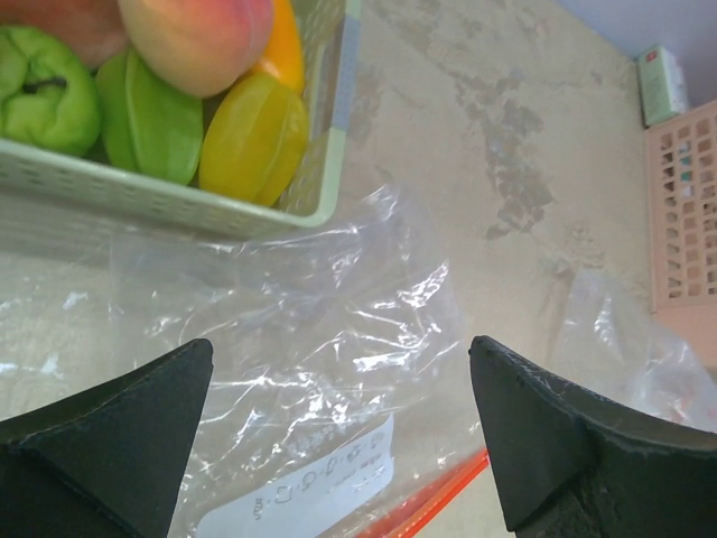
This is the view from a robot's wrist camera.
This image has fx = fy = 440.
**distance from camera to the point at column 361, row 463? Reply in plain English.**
Roughly 29.6 centimeters from the viewpoint.

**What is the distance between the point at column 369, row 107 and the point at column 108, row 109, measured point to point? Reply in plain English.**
Straight line: 20.7 centimeters.

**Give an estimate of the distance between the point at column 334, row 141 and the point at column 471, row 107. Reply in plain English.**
It's about 23.6 centimeters.

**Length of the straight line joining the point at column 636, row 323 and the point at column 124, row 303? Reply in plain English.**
That's roughly 53.8 centimeters.

